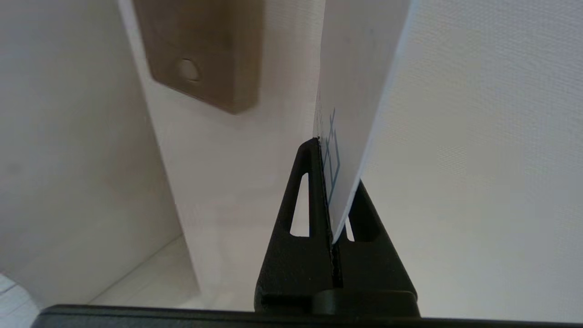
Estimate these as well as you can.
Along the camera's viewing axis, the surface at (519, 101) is 13.3 centimetres out.
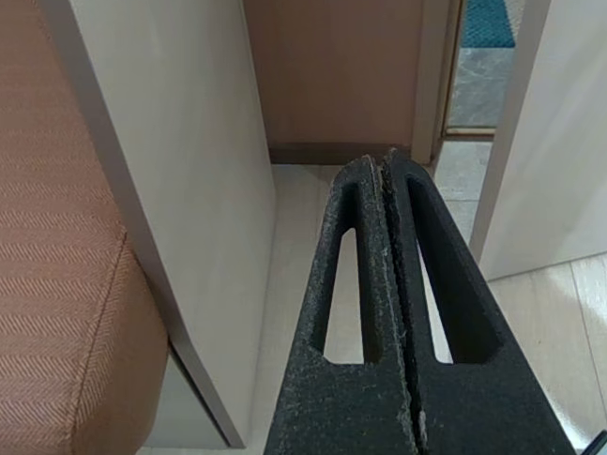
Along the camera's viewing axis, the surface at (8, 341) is 43.8 centimetres out.
